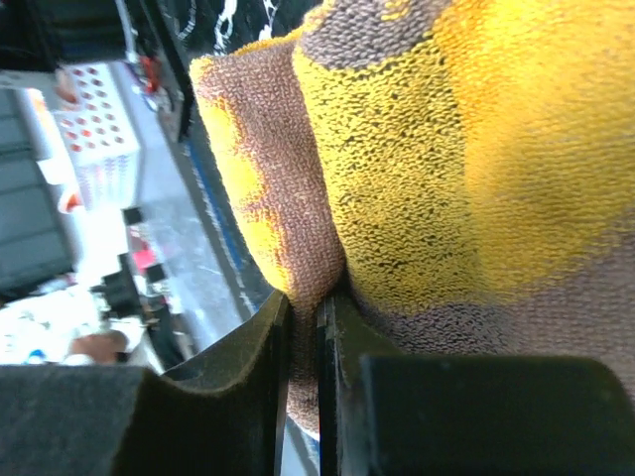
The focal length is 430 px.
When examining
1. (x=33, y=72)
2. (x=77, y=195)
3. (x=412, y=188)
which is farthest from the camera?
(x=77, y=195)

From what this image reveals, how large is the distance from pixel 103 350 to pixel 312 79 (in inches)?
44.11

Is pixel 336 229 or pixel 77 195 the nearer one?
pixel 336 229

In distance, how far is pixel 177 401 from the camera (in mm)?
37

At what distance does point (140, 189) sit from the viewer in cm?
66.1

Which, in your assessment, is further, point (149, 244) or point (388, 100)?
point (149, 244)

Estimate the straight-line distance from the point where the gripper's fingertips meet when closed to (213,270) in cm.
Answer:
27.2

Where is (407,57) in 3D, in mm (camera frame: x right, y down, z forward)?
(18, -37, 87)

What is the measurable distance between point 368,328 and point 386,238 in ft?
0.078

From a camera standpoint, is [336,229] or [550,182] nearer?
[550,182]

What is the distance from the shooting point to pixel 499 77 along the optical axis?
0.081 meters

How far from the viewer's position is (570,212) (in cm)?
7.9

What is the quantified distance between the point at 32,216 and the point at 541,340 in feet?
8.180

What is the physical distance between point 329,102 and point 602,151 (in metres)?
0.056

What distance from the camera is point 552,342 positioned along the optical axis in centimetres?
9.0

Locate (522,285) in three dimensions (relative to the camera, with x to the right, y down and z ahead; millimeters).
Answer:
(45, 10, 93)

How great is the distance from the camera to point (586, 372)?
3.3 centimetres

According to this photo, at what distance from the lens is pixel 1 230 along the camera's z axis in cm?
207.0

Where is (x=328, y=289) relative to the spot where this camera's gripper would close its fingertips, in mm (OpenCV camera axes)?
(7, -4, -23)

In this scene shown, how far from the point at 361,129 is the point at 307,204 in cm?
2.9

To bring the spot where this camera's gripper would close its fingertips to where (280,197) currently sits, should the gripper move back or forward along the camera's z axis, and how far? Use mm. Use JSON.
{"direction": "back", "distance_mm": 30}

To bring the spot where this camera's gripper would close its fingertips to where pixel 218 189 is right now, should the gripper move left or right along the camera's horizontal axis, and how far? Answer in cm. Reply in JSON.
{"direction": "left", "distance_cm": 6.7}

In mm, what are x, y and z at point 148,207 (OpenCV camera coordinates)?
(-256, -46, 658)

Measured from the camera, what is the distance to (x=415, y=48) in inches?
3.37

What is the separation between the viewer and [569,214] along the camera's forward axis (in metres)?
0.080

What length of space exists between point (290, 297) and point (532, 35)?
0.086 metres

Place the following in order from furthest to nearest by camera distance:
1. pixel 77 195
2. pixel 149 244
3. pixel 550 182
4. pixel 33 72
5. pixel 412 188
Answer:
pixel 149 244, pixel 77 195, pixel 33 72, pixel 412 188, pixel 550 182
